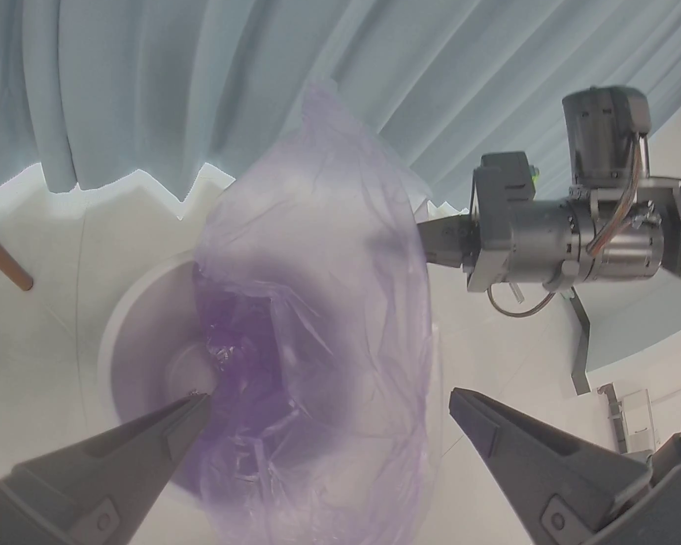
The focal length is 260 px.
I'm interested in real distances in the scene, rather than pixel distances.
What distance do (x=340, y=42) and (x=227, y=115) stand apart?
0.829 ft

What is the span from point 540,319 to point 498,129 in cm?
103.6

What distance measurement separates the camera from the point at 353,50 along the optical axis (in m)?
0.400

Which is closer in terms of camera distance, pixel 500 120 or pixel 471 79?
pixel 471 79

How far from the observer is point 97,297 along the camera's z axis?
1.017 feet

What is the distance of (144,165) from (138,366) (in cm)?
43.7

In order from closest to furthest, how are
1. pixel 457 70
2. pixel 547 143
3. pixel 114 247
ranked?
pixel 114 247 → pixel 457 70 → pixel 547 143

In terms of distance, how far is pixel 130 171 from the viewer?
40.2cm

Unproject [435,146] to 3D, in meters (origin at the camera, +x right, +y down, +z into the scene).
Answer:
(0.293, -0.383, 0.707)

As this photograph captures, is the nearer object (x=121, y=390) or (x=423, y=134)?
(x=121, y=390)

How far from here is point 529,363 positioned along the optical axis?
0.900 m

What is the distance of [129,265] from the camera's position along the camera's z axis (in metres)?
0.364

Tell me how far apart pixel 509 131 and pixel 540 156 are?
1.237ft

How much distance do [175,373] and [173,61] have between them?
46.4 centimetres

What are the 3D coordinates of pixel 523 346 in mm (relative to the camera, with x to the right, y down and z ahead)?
(777, 314, 928)

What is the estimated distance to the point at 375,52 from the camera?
1.301 ft

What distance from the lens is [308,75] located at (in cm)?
35.3

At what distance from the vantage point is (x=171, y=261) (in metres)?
0.192

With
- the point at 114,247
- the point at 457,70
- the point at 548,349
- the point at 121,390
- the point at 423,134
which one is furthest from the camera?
the point at 548,349

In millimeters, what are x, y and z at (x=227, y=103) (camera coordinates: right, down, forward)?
(-214, -327, 405)

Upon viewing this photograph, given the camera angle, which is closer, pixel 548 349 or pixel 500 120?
pixel 500 120

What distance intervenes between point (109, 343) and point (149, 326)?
6.2cm

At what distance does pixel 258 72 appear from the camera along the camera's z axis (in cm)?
35.9
